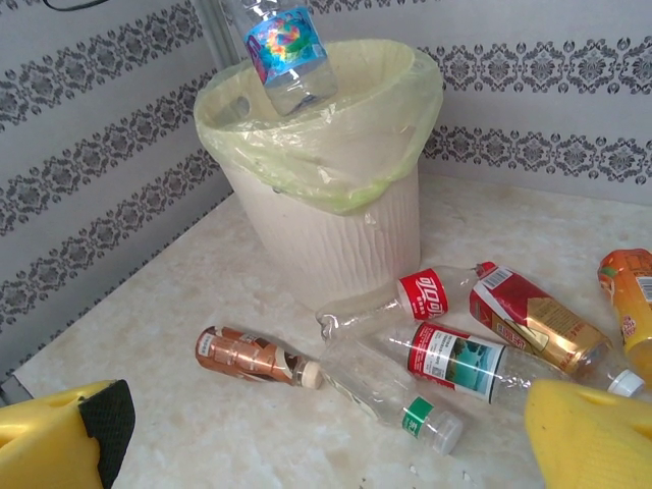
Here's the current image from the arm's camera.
What's the camera depth reading for the surface at [565, 64]?
[A] 54 centimetres [B] 106 centimetres
A
If you stretched a string from the surface at [414, 90] straight to the surface at [389, 24], how long would it be?
[A] 33 centimetres [B] 66 centimetres [C] 130 centimetres [D] 17 centimetres
A
the surface at [389, 24] further than 30 centimetres from cam
[A] Yes [B] No
A
Not the pixel distance, the real one: how far is the surface at [224, 457] from the surface at [145, 285]?
[A] 14 centimetres [B] 39 centimetres [C] 67 centimetres [D] 23 centimetres
B
Depth of the surface at [36, 204] from the viewer?
[A] 67 centimetres [B] 45 centimetres
A
Can you measure the surface at [565, 64] to the surface at [544, 214]?
[A] 22 centimetres [B] 66 centimetres [C] 38 centimetres
A
Report the depth difference of the surface at [544, 214] with respect to the surface at [414, 90].
[A] 121 centimetres [B] 71 centimetres [C] 41 centimetres [D] 24 centimetres
D
